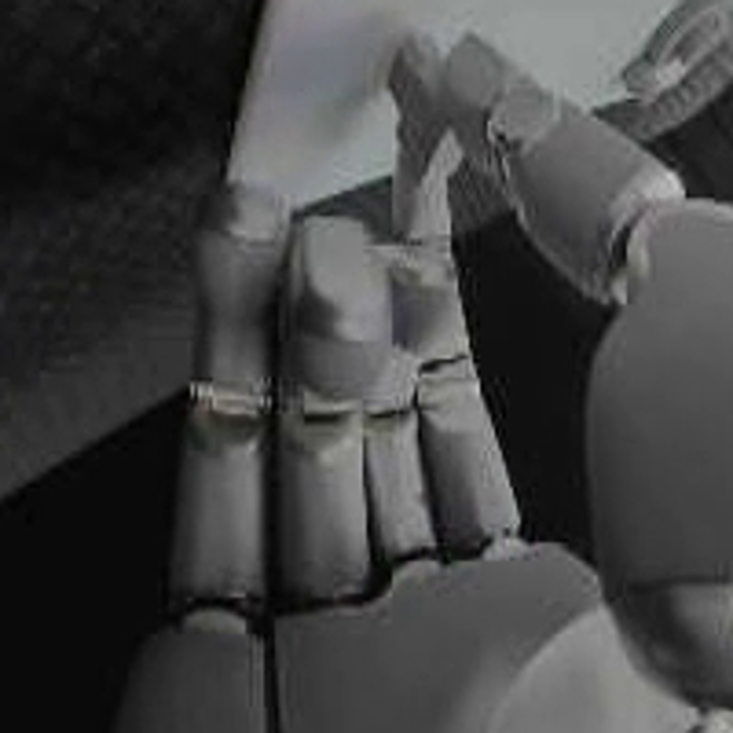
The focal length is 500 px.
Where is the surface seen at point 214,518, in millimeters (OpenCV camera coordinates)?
(-30, 24, 96)

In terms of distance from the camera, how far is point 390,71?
123 mm

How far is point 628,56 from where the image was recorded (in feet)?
0.700

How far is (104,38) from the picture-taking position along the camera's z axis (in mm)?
75

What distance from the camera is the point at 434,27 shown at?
0.381 feet

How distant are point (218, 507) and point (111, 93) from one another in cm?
6.5

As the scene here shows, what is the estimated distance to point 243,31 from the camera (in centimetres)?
9.3

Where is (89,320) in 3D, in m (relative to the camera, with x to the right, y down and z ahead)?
(-0.088, -0.008, 0.148)

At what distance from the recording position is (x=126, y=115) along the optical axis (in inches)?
3.67

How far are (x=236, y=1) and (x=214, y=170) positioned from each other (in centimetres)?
4.8

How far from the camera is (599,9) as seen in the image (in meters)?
0.150

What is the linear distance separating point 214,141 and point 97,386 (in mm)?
110

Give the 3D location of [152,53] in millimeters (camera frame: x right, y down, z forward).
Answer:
(-43, -44, 84)

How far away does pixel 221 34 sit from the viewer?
91 millimetres

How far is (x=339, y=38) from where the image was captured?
102mm
